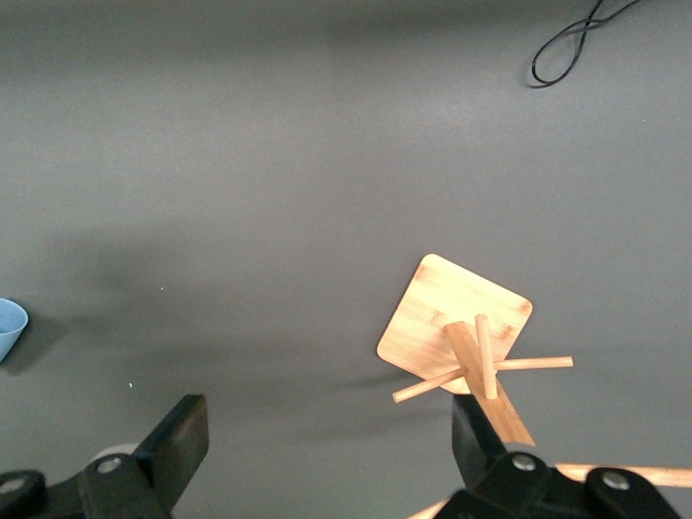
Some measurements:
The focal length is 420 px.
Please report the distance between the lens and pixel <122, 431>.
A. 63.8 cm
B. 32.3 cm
A
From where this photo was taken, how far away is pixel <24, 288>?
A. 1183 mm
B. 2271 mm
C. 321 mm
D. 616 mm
D
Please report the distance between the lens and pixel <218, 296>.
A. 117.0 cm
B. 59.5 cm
B
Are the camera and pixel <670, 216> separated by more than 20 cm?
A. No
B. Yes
B
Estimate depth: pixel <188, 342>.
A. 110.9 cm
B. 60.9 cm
B
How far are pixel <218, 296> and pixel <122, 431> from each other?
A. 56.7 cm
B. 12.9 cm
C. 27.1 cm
C
